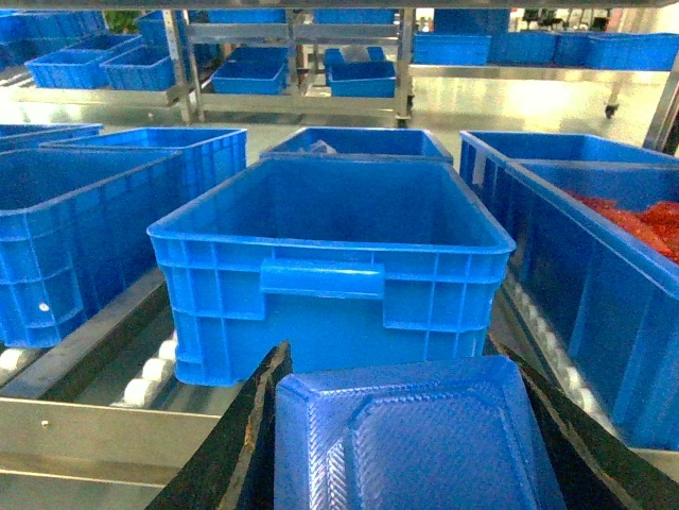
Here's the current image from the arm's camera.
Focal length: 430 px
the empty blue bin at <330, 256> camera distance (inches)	13.7
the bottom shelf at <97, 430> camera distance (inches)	15.2
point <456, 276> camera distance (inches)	13.8
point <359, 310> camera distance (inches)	14.6
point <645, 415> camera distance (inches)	13.6
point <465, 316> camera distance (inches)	14.4
